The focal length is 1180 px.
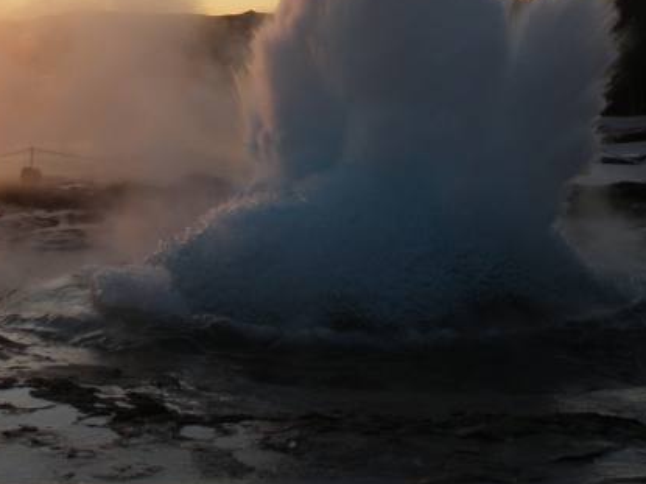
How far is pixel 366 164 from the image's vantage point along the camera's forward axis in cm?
866

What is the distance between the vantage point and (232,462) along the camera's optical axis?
4.94 metres

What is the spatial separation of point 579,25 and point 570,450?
4.71m

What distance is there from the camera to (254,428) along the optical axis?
5.46m

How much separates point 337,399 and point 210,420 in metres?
0.77

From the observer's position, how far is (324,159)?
29.7 ft

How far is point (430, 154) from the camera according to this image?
8.54 meters

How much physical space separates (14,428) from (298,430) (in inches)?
51.3

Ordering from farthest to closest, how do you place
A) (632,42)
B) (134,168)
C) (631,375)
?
(632,42)
(134,168)
(631,375)

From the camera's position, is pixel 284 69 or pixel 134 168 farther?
pixel 134 168

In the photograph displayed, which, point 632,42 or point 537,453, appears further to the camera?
point 632,42

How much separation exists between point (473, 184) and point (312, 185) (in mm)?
1168

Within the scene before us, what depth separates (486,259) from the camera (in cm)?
818

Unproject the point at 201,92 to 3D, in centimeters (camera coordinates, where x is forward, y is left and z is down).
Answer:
(2426, 252, -311)

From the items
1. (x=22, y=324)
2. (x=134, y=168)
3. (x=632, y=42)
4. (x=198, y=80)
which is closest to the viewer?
(x=22, y=324)

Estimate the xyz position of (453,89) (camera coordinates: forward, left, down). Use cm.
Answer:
(853, -93, -110)

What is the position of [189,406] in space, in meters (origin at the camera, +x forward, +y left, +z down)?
(5.83, 0.66, 0.82)

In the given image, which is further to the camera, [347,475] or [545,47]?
[545,47]

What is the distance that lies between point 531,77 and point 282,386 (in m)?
3.71

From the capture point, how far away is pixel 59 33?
22.9m

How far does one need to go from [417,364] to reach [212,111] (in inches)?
687

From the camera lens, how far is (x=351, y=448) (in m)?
5.12

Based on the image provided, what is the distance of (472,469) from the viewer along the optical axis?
4829mm
